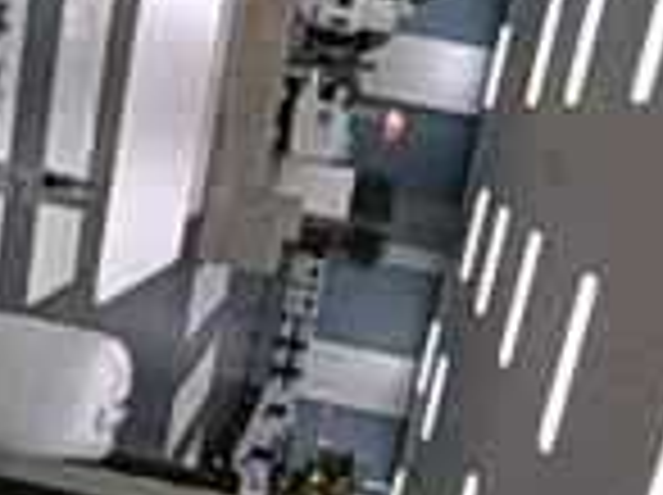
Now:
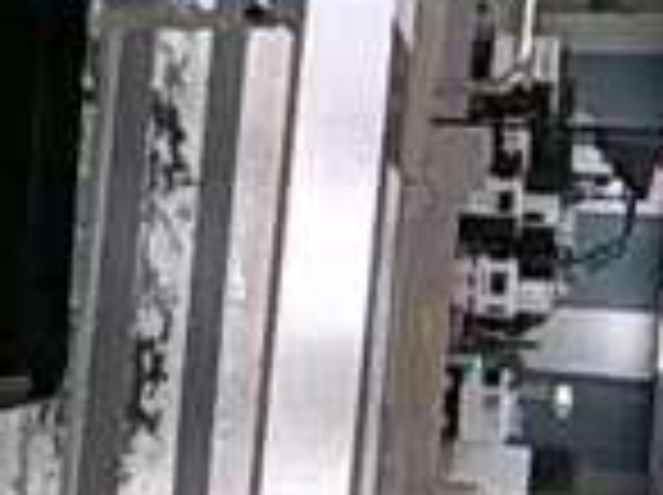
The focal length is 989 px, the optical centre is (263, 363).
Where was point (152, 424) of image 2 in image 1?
out of view
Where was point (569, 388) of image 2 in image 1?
[400, 113]
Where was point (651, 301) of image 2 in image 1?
[489, 37]
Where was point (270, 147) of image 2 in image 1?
out of view
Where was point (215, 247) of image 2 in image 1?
out of view
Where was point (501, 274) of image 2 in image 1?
out of view
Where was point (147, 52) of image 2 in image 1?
out of view
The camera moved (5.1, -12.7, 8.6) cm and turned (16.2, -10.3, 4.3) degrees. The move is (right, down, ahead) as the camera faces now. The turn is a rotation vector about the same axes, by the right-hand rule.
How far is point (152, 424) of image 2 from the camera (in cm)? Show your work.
Match in image 1: out of view, so can't triangulate
Depth by eye ≈ 282.1 cm
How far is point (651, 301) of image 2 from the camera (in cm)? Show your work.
Match in image 1: (489, 37)
Lens distortion: small
With the camera's turn undone = (489, 37) rotated by (-16.2, 10.3, -4.3) degrees = (654, 296)
Disparity in y = 296 − 301 = -5 px, too small to triangulate
Depth by eye ≈ 1209.9 cm
